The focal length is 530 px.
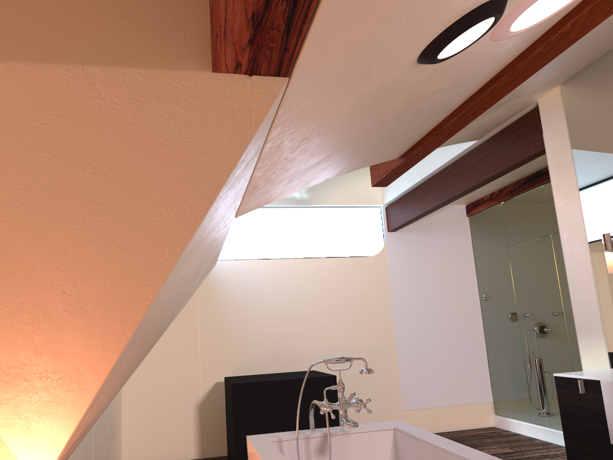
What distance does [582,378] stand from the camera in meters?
2.57

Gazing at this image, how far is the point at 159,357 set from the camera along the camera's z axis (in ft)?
17.1

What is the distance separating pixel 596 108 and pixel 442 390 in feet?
12.1

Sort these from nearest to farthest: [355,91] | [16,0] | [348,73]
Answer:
[16,0], [348,73], [355,91]

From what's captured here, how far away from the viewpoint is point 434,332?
588 cm

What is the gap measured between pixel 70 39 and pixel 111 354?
0.93 metres

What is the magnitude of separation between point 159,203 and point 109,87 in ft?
0.88

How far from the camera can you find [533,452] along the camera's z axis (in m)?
4.64

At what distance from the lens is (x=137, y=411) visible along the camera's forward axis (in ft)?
16.7

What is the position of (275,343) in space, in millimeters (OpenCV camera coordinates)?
(-325, 954, 5486)

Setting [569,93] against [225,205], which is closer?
[225,205]

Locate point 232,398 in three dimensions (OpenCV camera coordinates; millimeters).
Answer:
(-591, 1177, 4238)

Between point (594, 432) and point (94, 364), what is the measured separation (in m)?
2.28

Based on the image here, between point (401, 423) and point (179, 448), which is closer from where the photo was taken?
point (401, 423)

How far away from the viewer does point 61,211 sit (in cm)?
103

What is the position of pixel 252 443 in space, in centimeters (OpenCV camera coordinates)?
(-25, 88, 243)

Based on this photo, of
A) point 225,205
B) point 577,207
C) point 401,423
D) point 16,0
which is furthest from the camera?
point 577,207

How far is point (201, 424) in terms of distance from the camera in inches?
205

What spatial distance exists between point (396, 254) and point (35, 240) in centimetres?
512

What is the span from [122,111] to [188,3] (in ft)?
0.68

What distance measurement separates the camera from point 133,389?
512 cm

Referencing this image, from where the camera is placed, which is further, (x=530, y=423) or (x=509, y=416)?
(x=509, y=416)

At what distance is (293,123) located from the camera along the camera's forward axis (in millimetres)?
1167
